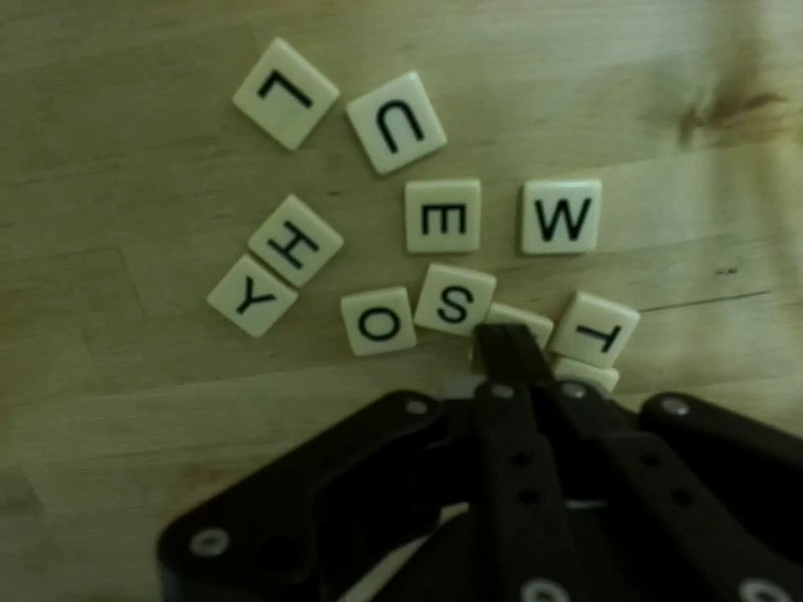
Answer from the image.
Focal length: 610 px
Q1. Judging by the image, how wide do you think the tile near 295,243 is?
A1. 0.7 inches

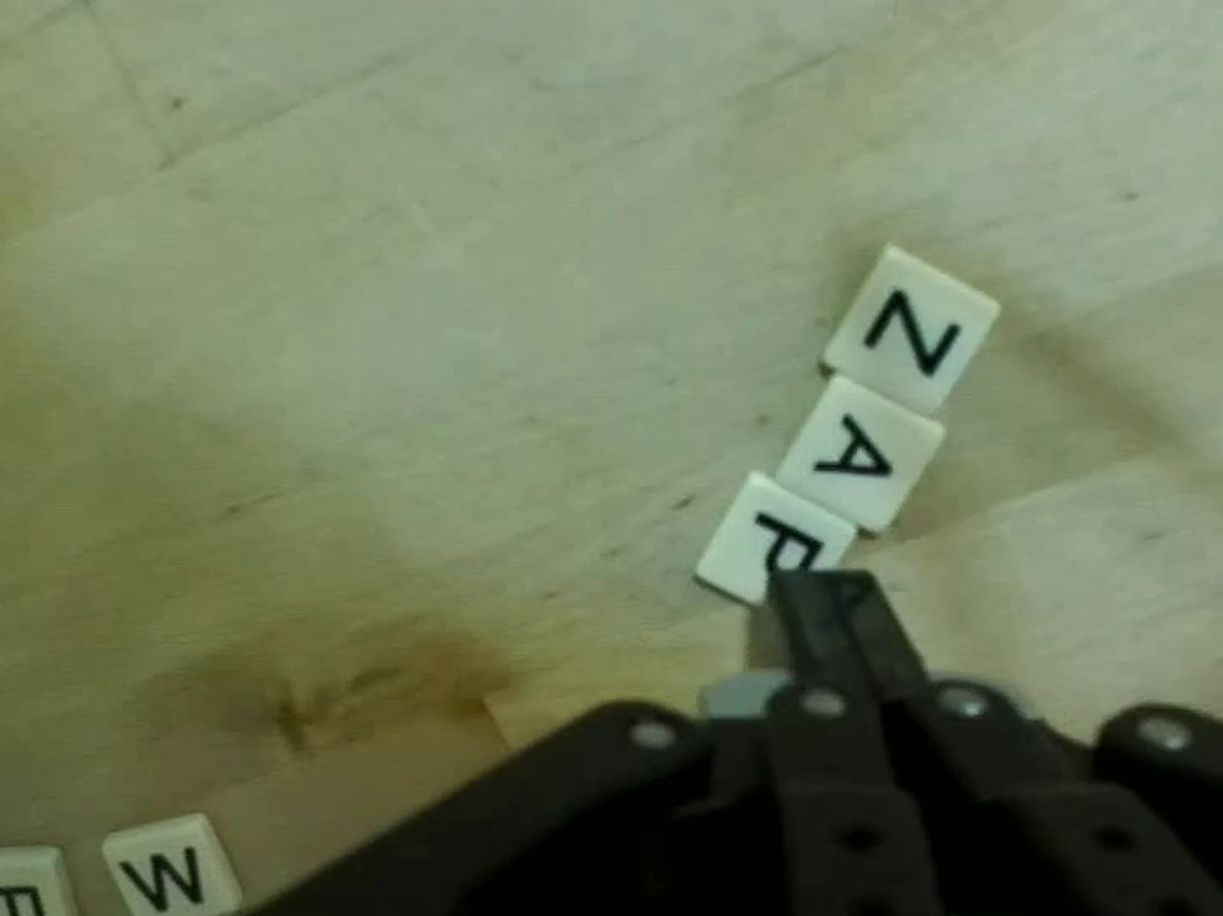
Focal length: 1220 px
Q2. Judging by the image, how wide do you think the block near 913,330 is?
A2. 0.7 inches

